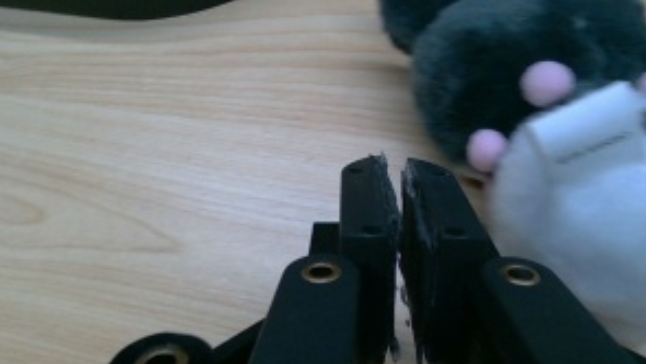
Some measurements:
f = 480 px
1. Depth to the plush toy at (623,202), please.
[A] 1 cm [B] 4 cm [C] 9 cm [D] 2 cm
C
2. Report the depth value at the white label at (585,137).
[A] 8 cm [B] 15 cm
A
